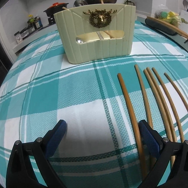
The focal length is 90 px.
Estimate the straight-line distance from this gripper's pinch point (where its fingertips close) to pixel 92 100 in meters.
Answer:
0.03

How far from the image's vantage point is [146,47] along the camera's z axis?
0.21 metres

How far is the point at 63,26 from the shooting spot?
0.12 meters

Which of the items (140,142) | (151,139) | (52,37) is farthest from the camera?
(52,37)

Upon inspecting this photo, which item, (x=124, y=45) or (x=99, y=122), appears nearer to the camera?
(x=99, y=122)

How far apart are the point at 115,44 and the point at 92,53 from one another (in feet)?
0.17

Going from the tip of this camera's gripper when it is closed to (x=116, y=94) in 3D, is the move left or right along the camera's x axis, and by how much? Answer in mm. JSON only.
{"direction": "right", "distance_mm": 24}

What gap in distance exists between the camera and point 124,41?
6.15 inches

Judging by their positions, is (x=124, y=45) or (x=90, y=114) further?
(x=124, y=45)

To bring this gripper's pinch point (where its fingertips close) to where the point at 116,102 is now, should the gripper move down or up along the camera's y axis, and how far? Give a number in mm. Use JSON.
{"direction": "up", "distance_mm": 24}

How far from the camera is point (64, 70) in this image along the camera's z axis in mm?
187

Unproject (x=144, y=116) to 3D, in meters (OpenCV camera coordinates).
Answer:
(0.071, 0.032, 0.108)

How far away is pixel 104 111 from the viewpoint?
4.81 inches

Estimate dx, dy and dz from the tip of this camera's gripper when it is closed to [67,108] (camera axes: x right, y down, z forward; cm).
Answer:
(-5.2, -1.5, 0.3)

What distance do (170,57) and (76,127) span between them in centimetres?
30.5

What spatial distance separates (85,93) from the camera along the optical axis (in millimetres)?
144

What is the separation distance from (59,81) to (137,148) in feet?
0.58

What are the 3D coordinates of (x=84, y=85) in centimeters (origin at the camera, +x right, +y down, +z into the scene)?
(-1.6, -1.5, 15.4)

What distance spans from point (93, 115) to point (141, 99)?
0.252ft

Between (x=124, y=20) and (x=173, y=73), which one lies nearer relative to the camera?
(x=124, y=20)

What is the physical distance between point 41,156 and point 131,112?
0.381ft

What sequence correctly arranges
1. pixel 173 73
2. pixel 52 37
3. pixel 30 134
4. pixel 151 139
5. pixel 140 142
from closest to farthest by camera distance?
pixel 151 139
pixel 140 142
pixel 30 134
pixel 173 73
pixel 52 37

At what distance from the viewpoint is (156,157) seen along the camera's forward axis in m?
0.05

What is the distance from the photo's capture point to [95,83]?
15.2 centimetres

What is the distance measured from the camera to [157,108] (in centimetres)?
11.1

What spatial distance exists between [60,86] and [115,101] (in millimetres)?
103

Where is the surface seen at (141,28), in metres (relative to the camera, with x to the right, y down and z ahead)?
(0.246, -0.358, 0.335)
